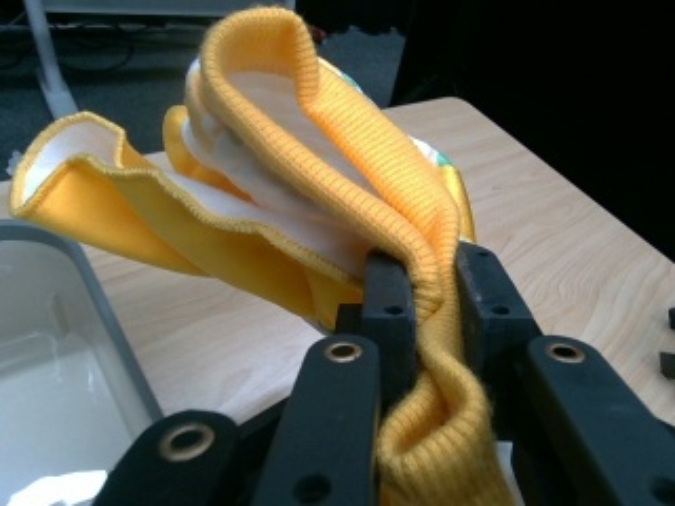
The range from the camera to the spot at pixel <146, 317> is thirty-two centimetres.
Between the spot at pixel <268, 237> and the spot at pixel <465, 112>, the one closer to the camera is the spot at pixel <268, 237>.
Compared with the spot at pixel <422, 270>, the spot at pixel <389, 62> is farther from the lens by two hundred eleven centimetres.
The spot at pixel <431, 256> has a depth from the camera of ten centimetres.
